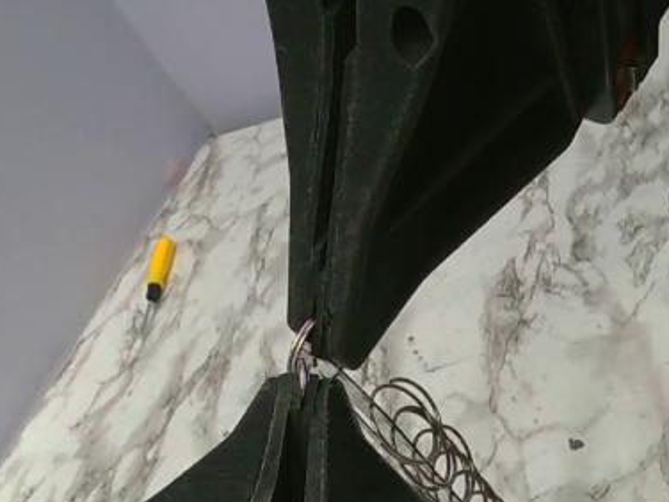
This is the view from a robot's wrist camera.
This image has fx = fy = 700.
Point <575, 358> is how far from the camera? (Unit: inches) 17 in.
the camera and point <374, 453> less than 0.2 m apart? Yep.
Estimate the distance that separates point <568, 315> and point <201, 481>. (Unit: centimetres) 42 cm.
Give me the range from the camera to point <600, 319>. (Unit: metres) 0.45 m.
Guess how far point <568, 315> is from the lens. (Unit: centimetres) 47 cm.
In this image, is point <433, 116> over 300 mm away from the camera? Nope.
